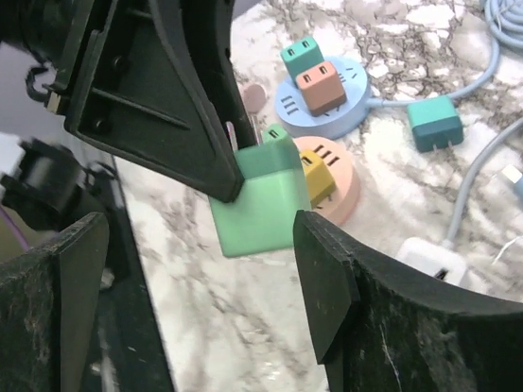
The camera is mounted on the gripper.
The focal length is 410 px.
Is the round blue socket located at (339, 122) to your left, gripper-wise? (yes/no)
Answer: No
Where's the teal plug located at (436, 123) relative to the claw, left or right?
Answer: right
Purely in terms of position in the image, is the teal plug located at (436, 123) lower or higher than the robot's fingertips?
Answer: Higher
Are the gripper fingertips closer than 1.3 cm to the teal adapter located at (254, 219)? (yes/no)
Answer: No
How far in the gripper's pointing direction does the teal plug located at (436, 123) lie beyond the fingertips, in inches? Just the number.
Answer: 7.5
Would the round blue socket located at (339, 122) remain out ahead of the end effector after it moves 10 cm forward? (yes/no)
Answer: Yes
